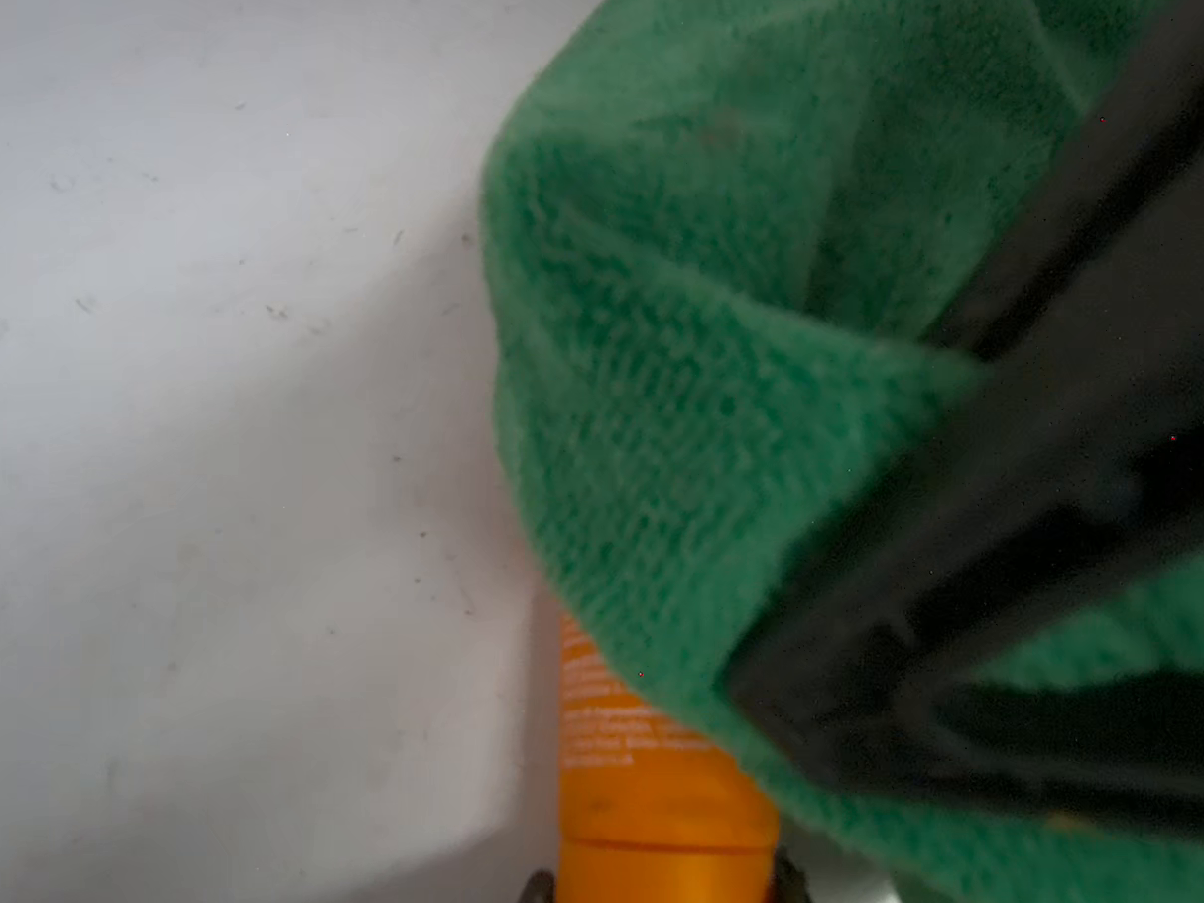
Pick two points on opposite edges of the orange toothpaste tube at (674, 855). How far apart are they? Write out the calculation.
Physical size ≈ 2.8 cm
Edge pixels: (560, 852), (774, 859)
Apparent size = sqrt((774 - 560)^2 + (859 - 852)^2) = 214 px
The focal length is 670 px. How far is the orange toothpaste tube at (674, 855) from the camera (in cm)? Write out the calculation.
Depth = focal length * physical size / apparent size = 670 * 2.8 / 214 = 8.8 cm
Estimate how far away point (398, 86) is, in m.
0.131
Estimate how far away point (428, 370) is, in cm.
11.5
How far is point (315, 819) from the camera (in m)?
0.097
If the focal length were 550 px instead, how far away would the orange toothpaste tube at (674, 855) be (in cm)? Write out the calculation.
Depth = focal length * physical size / apparent size = 550 * 2.8 / 214 = 7.2 cm
